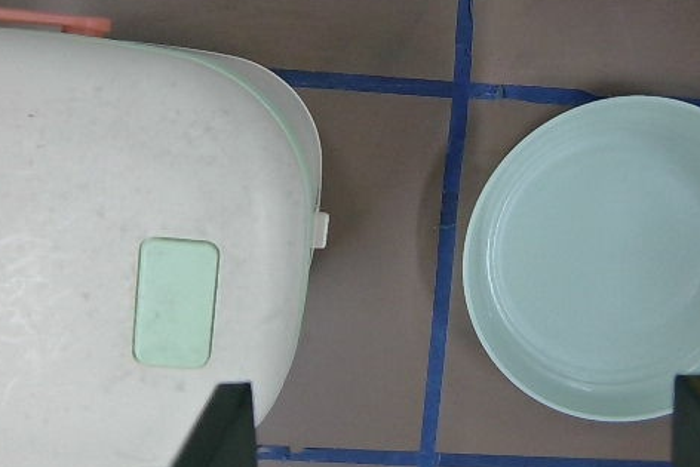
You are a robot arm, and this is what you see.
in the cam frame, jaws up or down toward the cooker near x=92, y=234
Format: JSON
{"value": "up"}
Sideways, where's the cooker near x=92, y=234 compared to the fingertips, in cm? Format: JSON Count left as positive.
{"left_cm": 11.7}
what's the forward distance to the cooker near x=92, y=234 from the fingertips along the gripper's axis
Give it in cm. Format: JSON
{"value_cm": 7.1}
